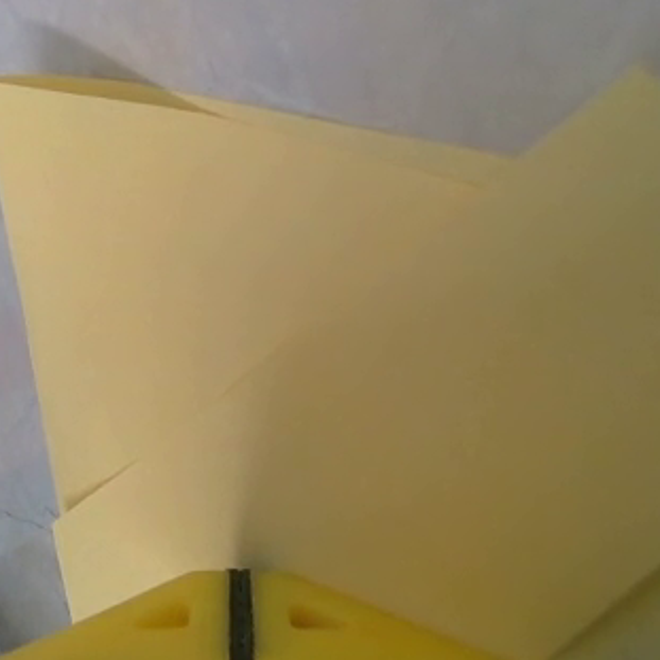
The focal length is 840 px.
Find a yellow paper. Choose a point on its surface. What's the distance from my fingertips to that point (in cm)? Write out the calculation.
Where the fingertips would meet: pixel (245, 616), depth ≈ 9.3 cm
Yellow paper: pixel (574, 372), depth ≈ 5.7 cm
Ahead = object depth - fingertip depth = 5.7 - 9.3 = -3.6 cm
Right of the fingertips ≈ 2.2 cm
Down from the fingertips ≈ -3.0 cm
Total distance = √(ahead² + right² + down²) = √((-3.6)² + 2.2² + (-3.0)²) = 5.2 cm
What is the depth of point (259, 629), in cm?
7.5
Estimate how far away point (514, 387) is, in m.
0.06
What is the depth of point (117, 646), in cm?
7.2
